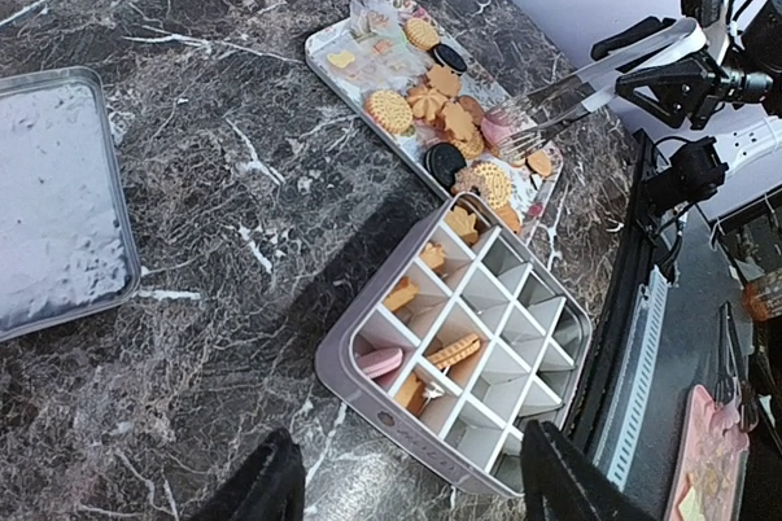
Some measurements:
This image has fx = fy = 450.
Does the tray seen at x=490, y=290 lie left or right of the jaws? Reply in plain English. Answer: It's right for the tray seen at x=490, y=290.
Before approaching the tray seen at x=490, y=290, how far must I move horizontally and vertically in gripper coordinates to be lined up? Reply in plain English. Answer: Shift 6.5 centimetres right and 10.9 centimetres down.
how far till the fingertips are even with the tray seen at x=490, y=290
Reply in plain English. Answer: The tray seen at x=490, y=290 is 22.5 centimetres ahead.
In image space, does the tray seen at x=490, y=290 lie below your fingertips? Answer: No.
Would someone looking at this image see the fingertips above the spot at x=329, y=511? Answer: Yes.
